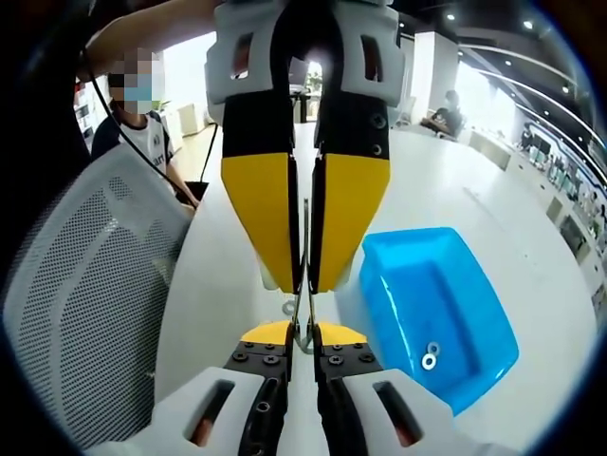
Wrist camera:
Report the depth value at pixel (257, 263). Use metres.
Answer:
Looks like 0.21 metres.
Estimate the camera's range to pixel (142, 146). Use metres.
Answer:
It's 0.48 metres away.
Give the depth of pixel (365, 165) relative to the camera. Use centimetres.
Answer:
6 centimetres.
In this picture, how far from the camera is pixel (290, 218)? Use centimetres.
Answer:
The camera is 6 centimetres from pixel (290, 218).
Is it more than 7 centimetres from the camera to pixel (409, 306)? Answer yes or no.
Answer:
Yes.
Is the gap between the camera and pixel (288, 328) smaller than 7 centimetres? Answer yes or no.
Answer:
No.
